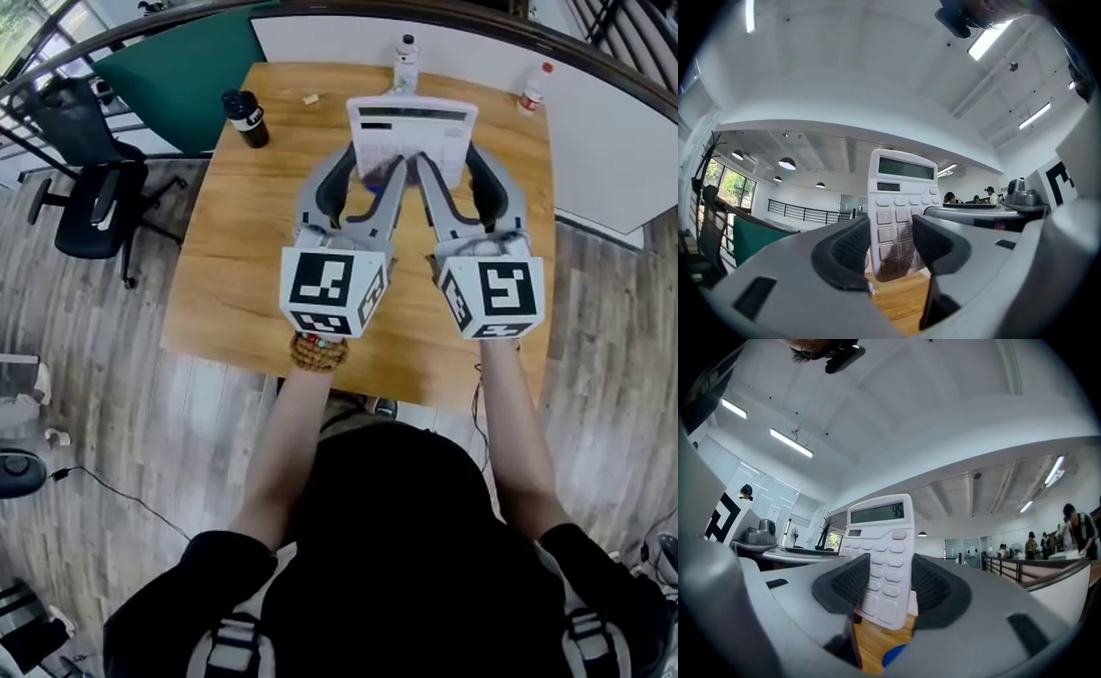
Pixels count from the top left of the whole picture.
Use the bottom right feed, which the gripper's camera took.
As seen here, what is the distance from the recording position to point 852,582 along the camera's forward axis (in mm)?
76

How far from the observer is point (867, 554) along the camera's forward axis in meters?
0.104

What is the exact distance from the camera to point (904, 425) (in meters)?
1.820

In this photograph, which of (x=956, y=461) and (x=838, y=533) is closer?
(x=956, y=461)

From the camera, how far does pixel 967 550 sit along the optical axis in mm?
4005

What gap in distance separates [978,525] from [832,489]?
6.579 meters

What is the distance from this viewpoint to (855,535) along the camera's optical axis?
0.137 m

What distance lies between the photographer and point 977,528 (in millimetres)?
3990

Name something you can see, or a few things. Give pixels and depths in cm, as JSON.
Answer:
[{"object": "calculator", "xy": [882, 537], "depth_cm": 11.8}]

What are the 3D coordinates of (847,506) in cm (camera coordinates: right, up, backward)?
(-104.1, -1.0, -229.5)

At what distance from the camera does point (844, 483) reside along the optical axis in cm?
288.7

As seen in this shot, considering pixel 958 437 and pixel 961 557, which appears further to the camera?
pixel 961 557

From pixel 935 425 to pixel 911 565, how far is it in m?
1.951

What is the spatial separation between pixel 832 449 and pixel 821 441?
41.6 cm

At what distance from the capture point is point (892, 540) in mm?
113

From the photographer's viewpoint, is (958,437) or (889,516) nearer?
(889,516)

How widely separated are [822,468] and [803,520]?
2.857m

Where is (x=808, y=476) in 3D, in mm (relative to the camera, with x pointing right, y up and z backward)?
(-2586, 925, -2552)
